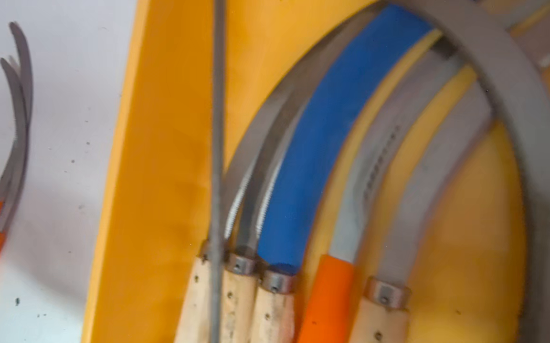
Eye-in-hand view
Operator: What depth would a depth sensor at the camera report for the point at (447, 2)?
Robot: roughly 152 mm
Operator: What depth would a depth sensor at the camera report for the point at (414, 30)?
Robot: roughly 161 mm
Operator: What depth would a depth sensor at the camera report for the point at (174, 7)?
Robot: roughly 152 mm
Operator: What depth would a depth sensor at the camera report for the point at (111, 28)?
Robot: roughly 254 mm
